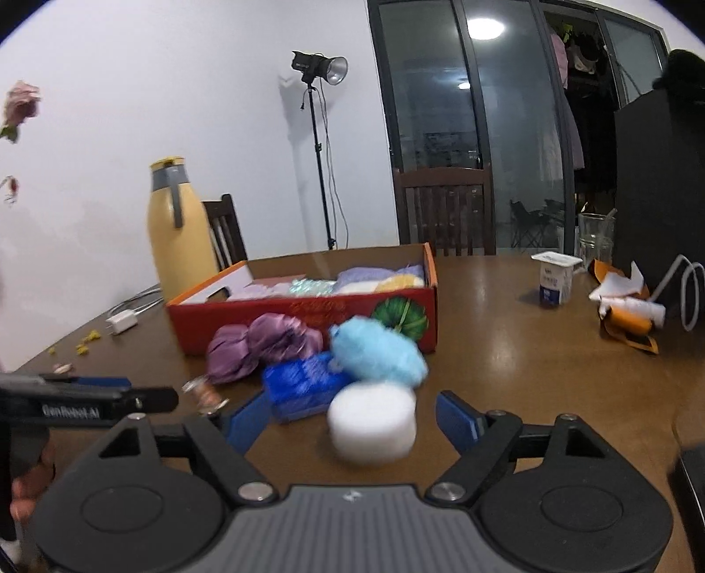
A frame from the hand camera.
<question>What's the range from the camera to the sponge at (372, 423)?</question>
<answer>0.198 m</answer>
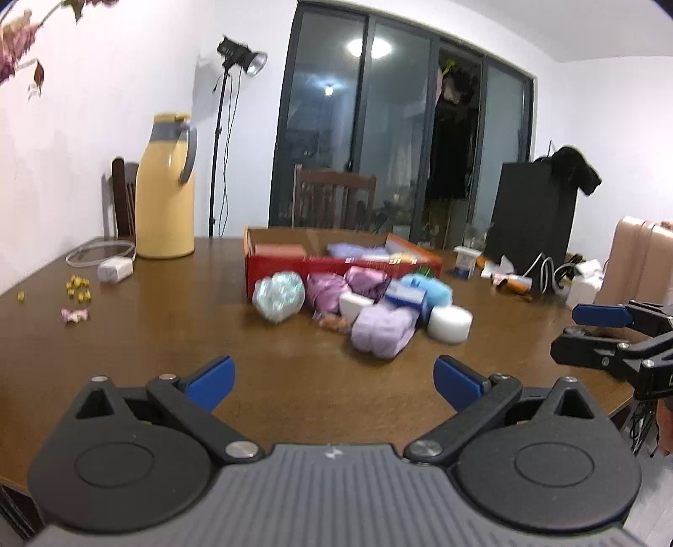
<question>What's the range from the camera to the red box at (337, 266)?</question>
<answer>0.468 m</answer>
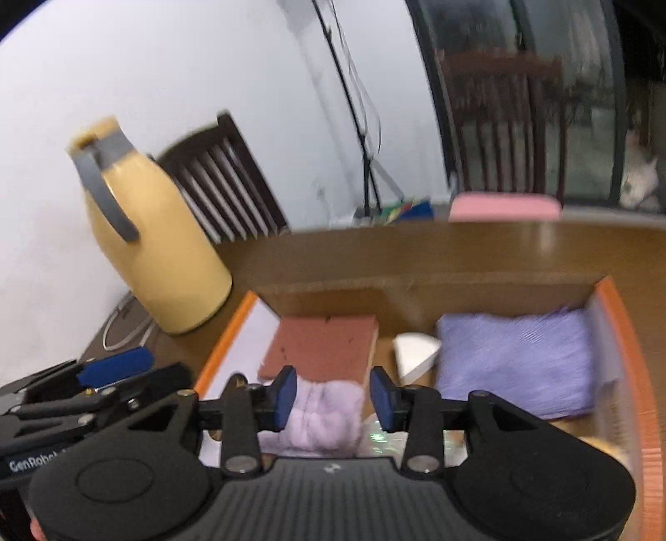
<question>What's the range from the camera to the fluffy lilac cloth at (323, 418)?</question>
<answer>0.214 m</answer>
